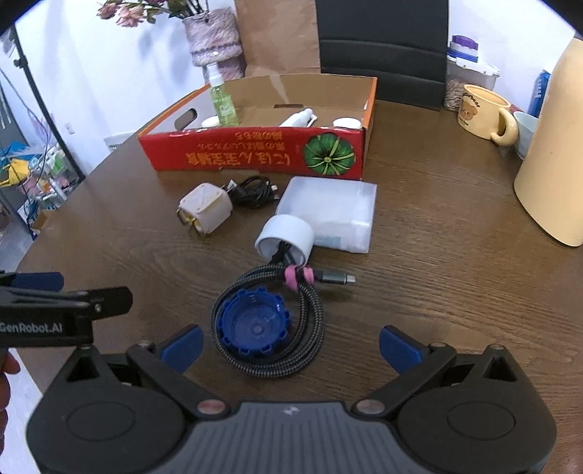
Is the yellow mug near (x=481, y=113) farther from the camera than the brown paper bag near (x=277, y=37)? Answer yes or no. no
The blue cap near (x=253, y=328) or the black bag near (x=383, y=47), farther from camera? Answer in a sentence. Of the pair the blue cap near (x=253, y=328) and the black bag near (x=383, y=47), the one farther out is the black bag.
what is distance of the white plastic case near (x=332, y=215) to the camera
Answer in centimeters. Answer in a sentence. From the lens, the white plastic case near (x=332, y=215) is about 22.2 cm away.
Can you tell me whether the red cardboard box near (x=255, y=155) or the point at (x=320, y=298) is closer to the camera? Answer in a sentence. In this photo, of the red cardboard box near (x=255, y=155) and the point at (x=320, y=298), the one closer to the camera is the point at (x=320, y=298).
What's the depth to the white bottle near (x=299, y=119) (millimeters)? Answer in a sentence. Relative to the camera, the white bottle near (x=299, y=119) sits at a depth of 369 mm.
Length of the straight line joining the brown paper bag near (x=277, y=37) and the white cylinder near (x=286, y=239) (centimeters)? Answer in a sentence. The white cylinder near (x=286, y=239) lies at a distance from the brown paper bag near (x=277, y=37) of about 55.3 cm.
